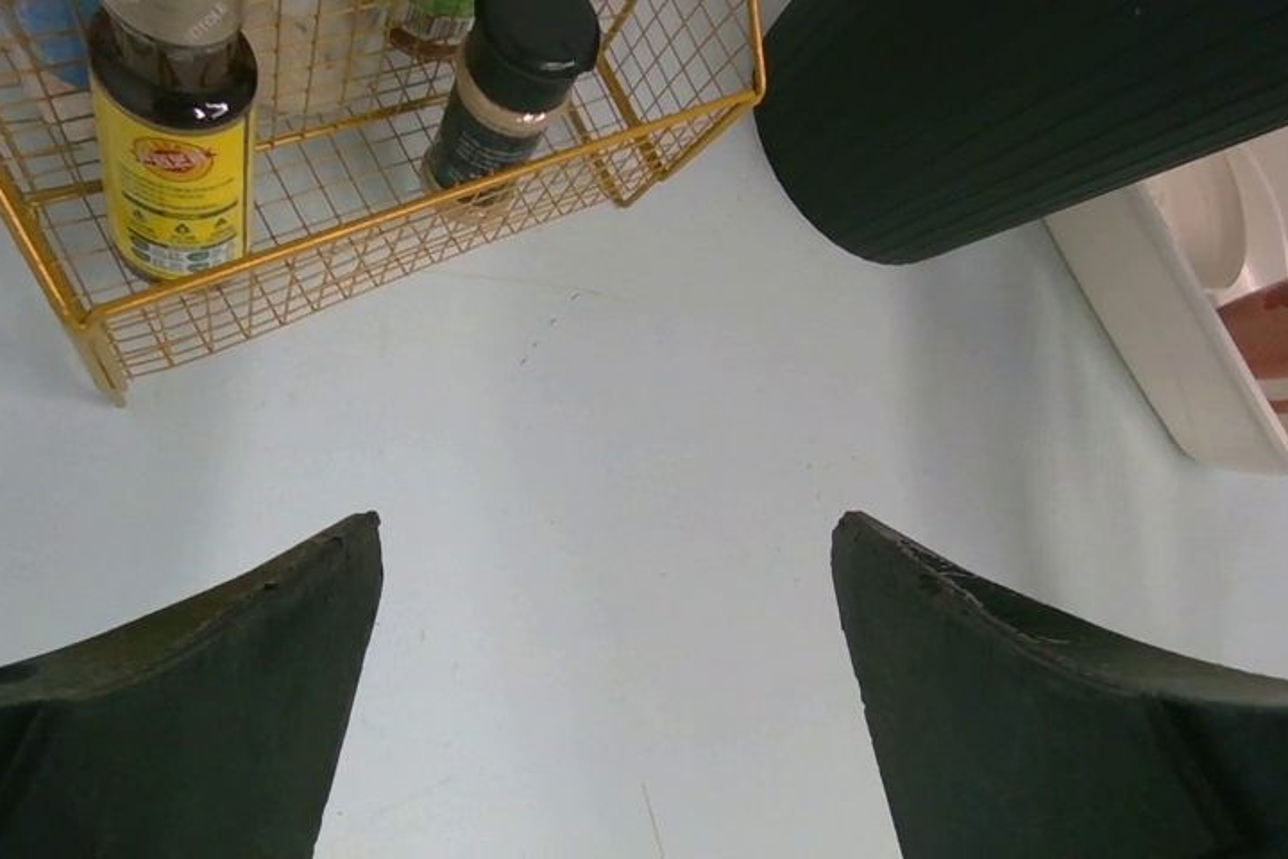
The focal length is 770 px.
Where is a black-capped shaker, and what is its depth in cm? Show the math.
Pixel: (508, 81)
Edges: (455, 78), (558, 110)
Apparent size = √((558 - 455)² + (110 - 78)²) = 108 px
Physical size ≈ 3.6 cm
Depth = focal length · physical size / apparent size = 770 · 3.6 / 108 = 25.7 cm
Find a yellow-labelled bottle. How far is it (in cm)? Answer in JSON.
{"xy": [172, 153], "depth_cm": 19.4}
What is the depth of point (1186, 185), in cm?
66.5
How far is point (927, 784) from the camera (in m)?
0.10
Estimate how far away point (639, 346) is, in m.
0.40
